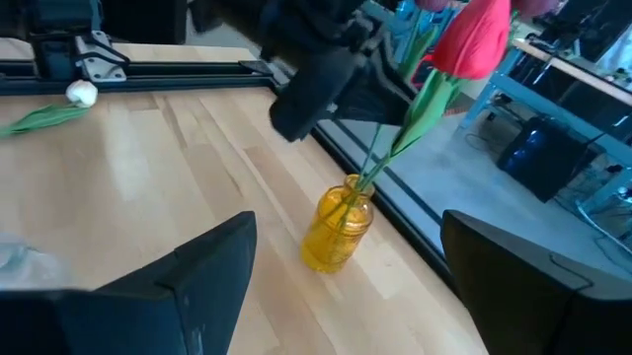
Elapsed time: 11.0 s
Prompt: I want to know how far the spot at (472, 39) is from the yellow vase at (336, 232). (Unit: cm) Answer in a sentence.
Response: The actual distance between the spot at (472, 39) and the yellow vase at (336, 232) is close to 23.8 centimeters.

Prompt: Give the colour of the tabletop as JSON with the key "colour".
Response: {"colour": "light brown"}

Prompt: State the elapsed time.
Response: The elapsed time is 11.0 s.

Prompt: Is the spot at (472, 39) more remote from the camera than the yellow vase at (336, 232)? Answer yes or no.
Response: no

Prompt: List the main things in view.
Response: In view are a glass vase, tulips, a wooden table, dark rails, a robotic arm, gripper fingers and blue-framed benches.

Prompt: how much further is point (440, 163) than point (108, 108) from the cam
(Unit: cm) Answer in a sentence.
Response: Along the optical axis, point (440, 163) is offset behind point (108, 108) by 190.7 centimeters.

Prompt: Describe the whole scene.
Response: A wooden tabletop with dark rails along its edges holds a small glass vase with flower stems in it, and a dark robotic arm reaches in above it. A white flower with a green stem lies on the table to the left, and two dark gripper fingers frame the bottom of the view. Beyond the table are a grey floor and blue-framed workbenches.

